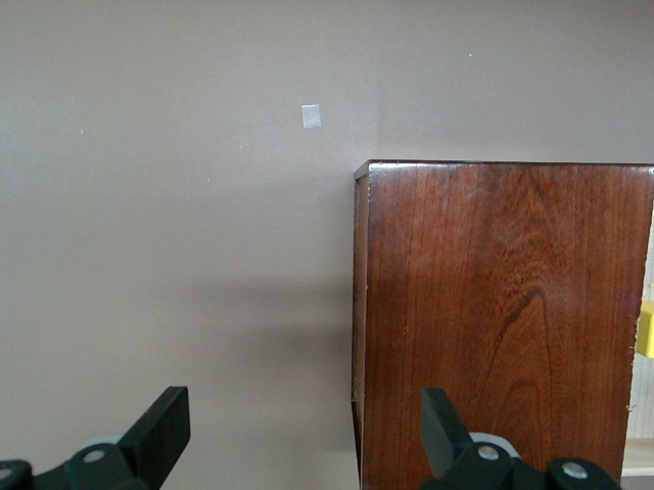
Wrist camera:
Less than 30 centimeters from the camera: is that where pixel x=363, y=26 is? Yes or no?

no

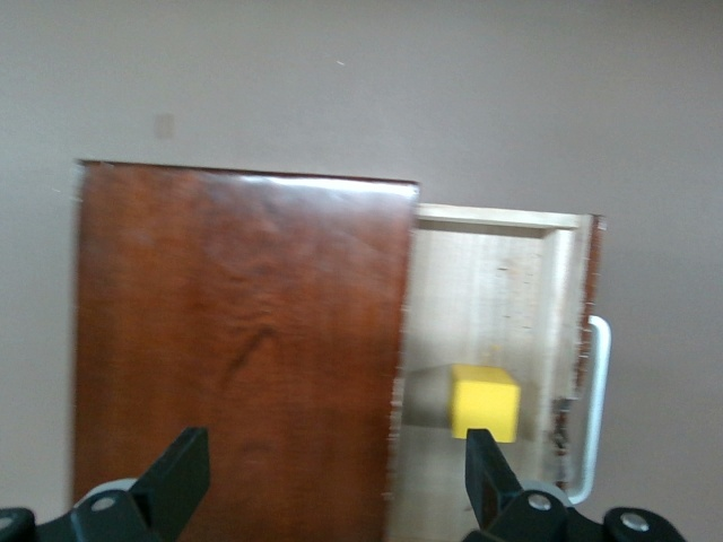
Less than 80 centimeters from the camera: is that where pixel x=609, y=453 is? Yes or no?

yes

